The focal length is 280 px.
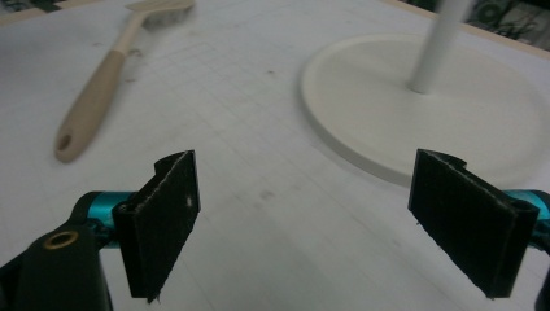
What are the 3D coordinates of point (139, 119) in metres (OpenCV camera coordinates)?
(-0.113, -0.030, 0.235)

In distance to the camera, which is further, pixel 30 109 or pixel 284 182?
pixel 30 109

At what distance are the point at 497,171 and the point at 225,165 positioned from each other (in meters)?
0.183

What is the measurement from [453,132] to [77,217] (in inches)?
9.09

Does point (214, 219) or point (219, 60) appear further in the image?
point (219, 60)

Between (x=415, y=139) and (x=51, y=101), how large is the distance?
30.9 cm

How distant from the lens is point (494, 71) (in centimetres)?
26.2

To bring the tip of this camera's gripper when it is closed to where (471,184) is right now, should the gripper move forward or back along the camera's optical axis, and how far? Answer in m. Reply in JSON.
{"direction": "back", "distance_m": 0.037}

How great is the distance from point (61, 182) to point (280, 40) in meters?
0.255

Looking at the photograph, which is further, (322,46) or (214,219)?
(322,46)

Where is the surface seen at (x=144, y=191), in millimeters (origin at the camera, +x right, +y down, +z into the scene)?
(-34, 9, 74)

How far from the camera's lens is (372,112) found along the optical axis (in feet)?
0.737

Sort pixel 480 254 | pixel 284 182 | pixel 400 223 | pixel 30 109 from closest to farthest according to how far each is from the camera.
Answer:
pixel 480 254 < pixel 400 223 < pixel 284 182 < pixel 30 109

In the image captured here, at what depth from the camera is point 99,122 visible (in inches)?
8.90

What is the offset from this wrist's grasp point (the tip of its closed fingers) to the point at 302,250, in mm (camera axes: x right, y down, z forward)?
(7, 48, 48)

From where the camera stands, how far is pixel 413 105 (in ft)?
0.754

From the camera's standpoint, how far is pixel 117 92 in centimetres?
26.0

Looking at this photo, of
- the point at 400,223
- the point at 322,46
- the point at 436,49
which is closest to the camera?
the point at 400,223

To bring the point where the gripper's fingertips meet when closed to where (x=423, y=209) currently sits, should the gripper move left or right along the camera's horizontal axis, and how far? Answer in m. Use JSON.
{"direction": "right", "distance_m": 0.042}

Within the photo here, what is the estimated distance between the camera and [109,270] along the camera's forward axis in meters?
0.150

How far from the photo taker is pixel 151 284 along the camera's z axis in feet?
0.226

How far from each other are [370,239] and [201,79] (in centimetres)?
20.8

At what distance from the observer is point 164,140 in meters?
0.219

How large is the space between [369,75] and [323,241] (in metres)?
0.166

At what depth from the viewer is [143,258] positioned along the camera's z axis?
0.066 meters

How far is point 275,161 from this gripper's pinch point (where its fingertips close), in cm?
9.3

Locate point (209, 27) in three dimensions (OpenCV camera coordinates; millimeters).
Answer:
(-81, -159, 349)
